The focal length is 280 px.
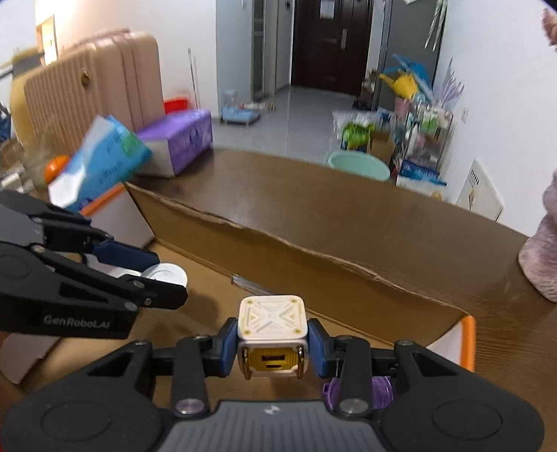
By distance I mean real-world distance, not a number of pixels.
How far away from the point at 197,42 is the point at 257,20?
113.5cm

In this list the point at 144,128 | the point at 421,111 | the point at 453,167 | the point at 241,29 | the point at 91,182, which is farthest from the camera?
the point at 241,29

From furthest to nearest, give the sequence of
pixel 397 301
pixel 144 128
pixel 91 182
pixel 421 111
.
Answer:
pixel 421 111
pixel 144 128
pixel 91 182
pixel 397 301

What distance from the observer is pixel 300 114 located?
3.13m

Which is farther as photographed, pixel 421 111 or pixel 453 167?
pixel 421 111

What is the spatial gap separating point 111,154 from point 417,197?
43.1 cm

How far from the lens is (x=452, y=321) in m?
0.16

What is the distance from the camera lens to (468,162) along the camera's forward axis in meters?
1.13

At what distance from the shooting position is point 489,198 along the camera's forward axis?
83.6 cm

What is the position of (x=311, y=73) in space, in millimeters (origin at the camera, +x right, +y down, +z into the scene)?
(531, -2502, 4051)

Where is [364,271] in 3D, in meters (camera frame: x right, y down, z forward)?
(0.059, 0.030, 0.182)

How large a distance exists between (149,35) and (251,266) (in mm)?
457

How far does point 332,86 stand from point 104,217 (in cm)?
459.7

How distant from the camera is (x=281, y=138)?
2.54 meters

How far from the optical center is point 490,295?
0.25 metres

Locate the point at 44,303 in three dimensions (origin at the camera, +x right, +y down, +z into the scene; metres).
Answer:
(-0.092, 0.027, 0.077)

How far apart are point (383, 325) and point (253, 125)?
2.85 meters

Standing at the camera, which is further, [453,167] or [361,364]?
[453,167]

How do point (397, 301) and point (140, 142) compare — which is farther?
point (140, 142)

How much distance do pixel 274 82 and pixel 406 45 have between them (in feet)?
6.78

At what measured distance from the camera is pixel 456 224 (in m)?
0.35

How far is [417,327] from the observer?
18.5cm

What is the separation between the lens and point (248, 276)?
246 mm
